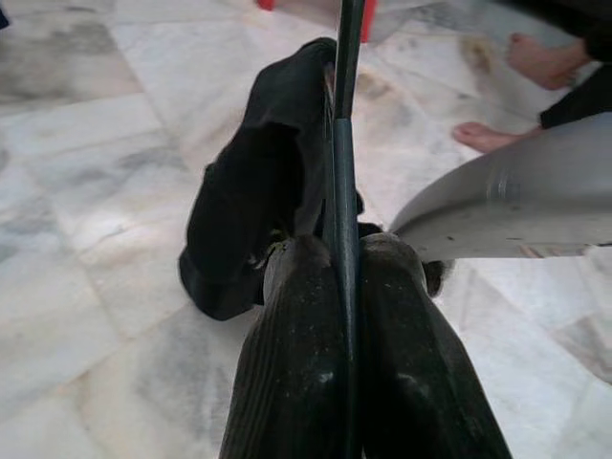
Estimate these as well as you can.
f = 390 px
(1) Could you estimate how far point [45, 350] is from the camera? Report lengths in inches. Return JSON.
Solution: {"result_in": 26.8}
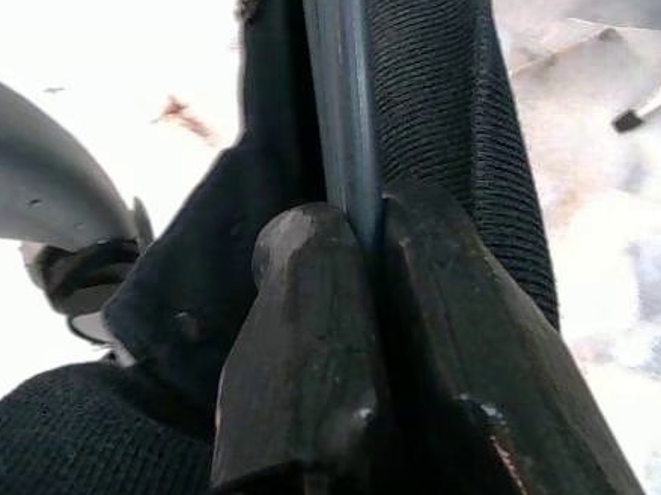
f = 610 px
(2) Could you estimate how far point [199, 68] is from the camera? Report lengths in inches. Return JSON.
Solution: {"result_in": 39.5}
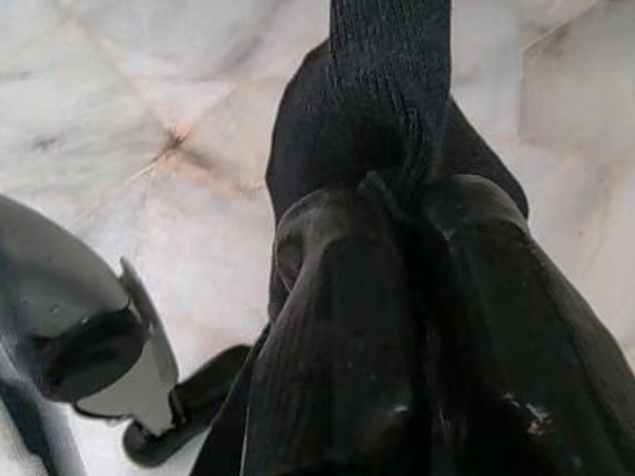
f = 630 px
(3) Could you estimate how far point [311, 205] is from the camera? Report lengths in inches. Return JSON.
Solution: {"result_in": 3.2}
